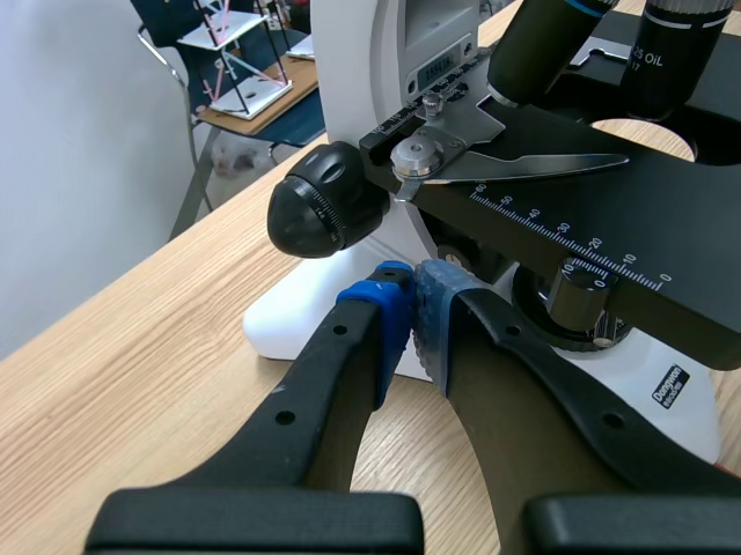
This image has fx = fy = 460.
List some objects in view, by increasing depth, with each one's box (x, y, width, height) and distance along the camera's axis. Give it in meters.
white microscope: [243, 0, 478, 462]; 0.185 m
blue chair: [131, 0, 194, 210]; 1.051 m

